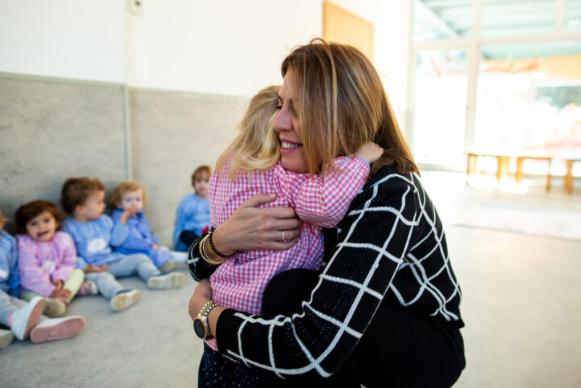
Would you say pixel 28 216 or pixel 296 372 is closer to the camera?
pixel 296 372

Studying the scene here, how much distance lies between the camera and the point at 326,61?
3.13 feet

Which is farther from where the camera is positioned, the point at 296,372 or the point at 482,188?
the point at 482,188

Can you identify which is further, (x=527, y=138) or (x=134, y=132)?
(x=527, y=138)

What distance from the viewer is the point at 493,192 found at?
18.7 feet

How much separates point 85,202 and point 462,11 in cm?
757

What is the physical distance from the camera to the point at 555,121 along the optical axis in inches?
279

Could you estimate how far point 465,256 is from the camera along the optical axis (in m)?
2.98

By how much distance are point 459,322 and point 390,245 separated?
47cm

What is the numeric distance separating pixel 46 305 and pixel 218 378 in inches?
49.2

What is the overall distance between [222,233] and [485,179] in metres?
6.87

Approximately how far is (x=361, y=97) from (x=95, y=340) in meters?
1.53

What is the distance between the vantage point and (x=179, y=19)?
10.6 feet

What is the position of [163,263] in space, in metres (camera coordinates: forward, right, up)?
(2.66, -0.79, -0.43)

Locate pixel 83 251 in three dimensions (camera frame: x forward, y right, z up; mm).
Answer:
(2463, -1186, -326)

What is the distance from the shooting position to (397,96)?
7815 millimetres

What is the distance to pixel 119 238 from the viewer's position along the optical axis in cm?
264

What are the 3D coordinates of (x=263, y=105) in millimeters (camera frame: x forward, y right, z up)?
(1325, -83, 273)

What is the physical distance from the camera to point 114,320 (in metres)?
1.99

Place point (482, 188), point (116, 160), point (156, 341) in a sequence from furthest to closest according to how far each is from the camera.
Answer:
1. point (482, 188)
2. point (116, 160)
3. point (156, 341)

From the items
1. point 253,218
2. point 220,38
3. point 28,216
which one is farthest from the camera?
point 220,38

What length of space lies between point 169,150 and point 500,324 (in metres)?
2.49

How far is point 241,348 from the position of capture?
2.97 ft
